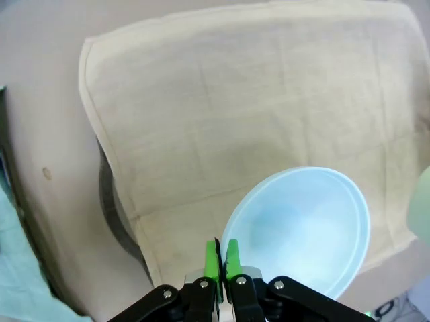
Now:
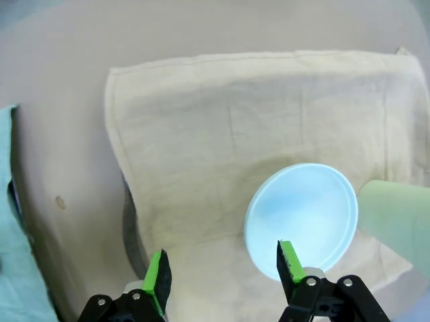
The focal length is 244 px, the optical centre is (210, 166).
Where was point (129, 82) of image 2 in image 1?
[101, 49]
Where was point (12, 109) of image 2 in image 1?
[0, 91]
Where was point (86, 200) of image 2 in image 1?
[69, 168]
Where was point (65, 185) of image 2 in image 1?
[49, 156]
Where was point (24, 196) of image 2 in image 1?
[13, 171]
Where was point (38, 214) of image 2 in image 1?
[27, 187]
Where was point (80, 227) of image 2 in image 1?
[66, 196]
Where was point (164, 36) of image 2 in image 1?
[133, 2]
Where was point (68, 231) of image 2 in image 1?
[55, 202]
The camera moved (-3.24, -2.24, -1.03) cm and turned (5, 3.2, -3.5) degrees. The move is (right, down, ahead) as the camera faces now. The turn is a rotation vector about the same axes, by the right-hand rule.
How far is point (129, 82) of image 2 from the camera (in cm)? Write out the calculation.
In image 1: (101, 49)
Lens distortion: too large to triangulate
Depth by eye ≈ 21.3 cm
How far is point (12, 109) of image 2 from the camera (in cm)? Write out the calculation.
In image 1: (0, 91)
Lens distortion: too large to triangulate
Depth by eye ≈ 19.5 cm
